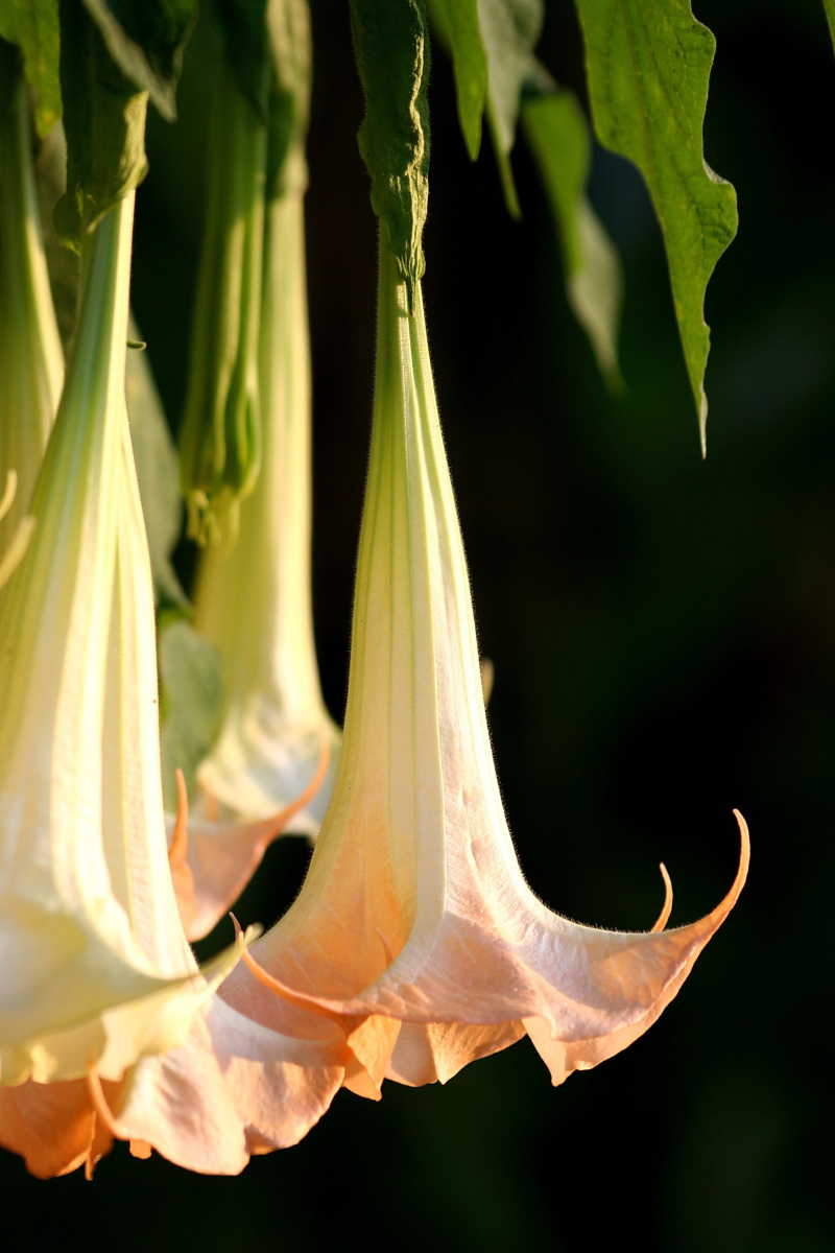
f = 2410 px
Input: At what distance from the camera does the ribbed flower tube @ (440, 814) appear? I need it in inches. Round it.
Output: Around 22 in.
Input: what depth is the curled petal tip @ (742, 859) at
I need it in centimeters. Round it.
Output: Around 53 cm.
